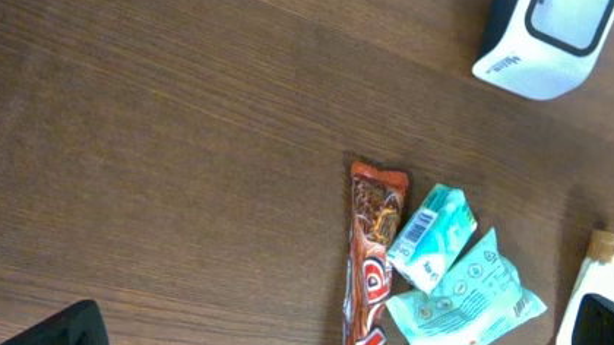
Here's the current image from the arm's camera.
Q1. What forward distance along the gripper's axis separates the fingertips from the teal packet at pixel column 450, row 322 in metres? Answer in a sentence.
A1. Depth-wise, along the approach, the teal packet at pixel column 450, row 322 lies in front of the fingers by 0.207 m.

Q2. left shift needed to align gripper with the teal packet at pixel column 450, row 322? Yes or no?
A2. No

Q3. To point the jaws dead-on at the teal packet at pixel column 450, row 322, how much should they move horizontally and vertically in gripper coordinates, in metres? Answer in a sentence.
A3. In the gripper's frame, pointing the fingers straight at the teal packet at pixel column 450, row 322 calls for a shift of 0.084 m right and 0.209 m down.

